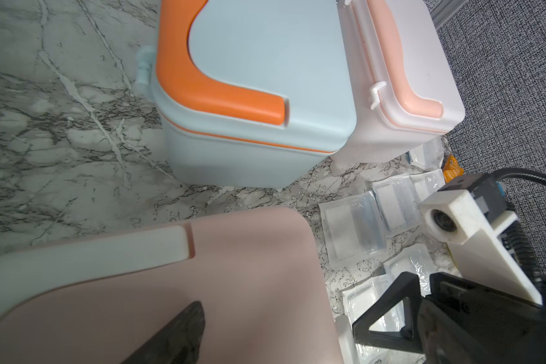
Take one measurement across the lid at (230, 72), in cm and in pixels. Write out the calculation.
Physical size ~ 14.4 cm
Endpoints: (156, 72), (348, 72)
Apparent size = 348 - 156 = 192 px
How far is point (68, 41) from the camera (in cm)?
22.6
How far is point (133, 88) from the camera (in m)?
0.245
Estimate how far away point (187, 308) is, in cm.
8.7
